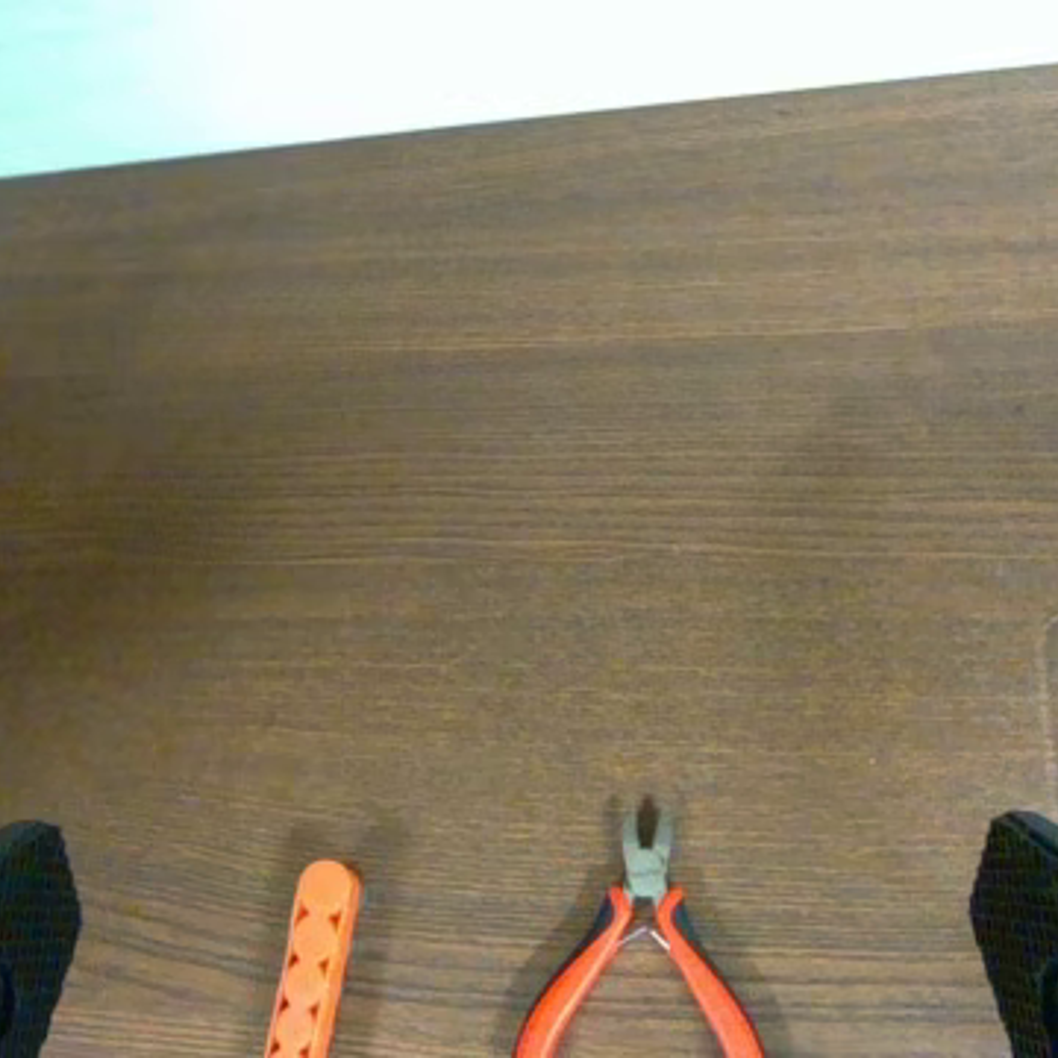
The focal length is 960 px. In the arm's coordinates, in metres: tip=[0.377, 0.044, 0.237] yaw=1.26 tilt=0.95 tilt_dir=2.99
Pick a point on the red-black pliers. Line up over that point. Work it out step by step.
Red-black pliers: pixel (642, 891)
Going straight down, the gripper lands at: (684, 975)
Gap right in the picture ≈ -0.012 m
Gap up in the picture ≈ 0.025 m
Picture right, in the arm's axes = (cos(yaw), sin(yaw)) = (cos(1.26), sin(1.26)) = (0.306, 0.952)
Picture up, in the arm's axes = (-sin(yaw), cos(yaw)) = (-0.952, 0.306)
Move = gap right × picture right + gap up × picture up = -0.012 × (0.306, 0.952) + 0.025 × (-0.952, 0.306) = (-0.027, -0.004) m
Target = tip + move = (0.377, 0.044) + (-0.027, -0.004) = (0.350, 0.040) m
Length of the move = √((-0.027)² + (-0.004)²) = 0.027 m
Lined up before the move (within 0.02 m)? 0.027 ≥ 0.02, so no
